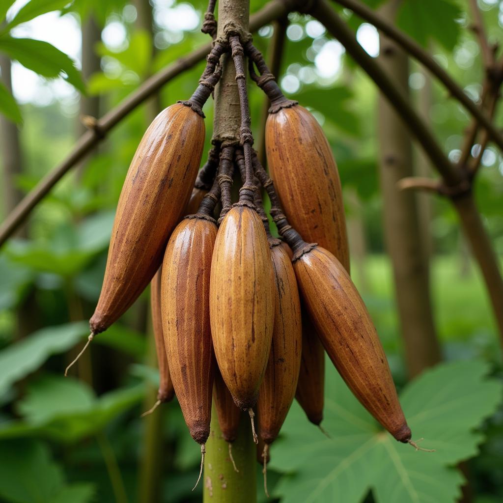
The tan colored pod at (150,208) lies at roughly 18 inches from the camera.
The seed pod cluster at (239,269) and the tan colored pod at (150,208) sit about 3 inches from each other.
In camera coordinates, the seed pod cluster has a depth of 17 inches.
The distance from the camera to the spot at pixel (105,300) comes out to 18 inches.
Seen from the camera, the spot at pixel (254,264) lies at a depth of 17 inches.
